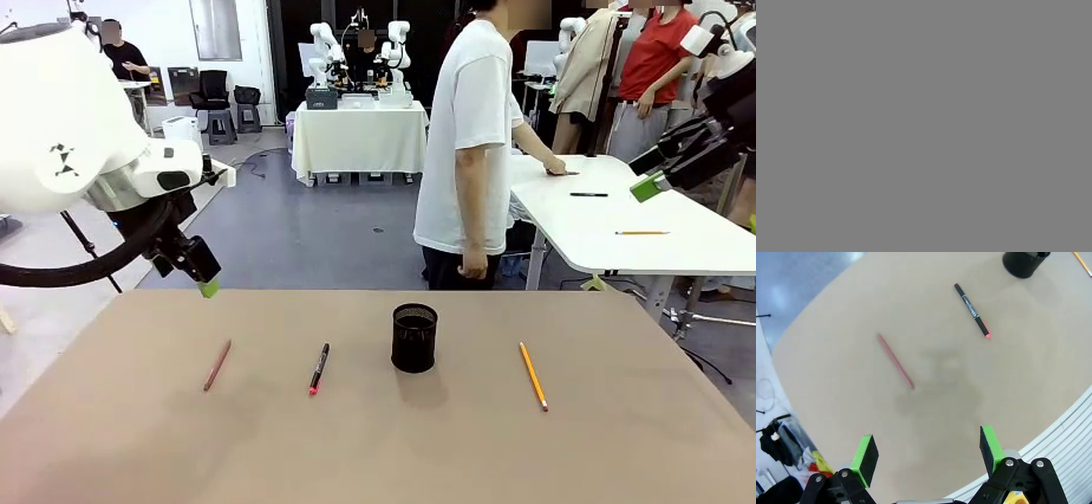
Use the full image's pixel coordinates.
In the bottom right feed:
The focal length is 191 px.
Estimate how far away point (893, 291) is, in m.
0.392
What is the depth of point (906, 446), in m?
0.409
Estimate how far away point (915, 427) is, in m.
0.405
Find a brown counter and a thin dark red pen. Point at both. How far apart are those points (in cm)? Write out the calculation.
Brown counter: pixel (1008, 372), depth ≈ 37.6 cm
Thin dark red pen: pixel (895, 361), depth ≈ 39.8 cm
Gap across the image ≈ 23.9 cm
Depth gap = 39.8 - 37.6 = 2.2 cm
Straight-line distance = √(gap across the image² + depth gap²) = √(23.9² + 2.2²) = 24.0 cm
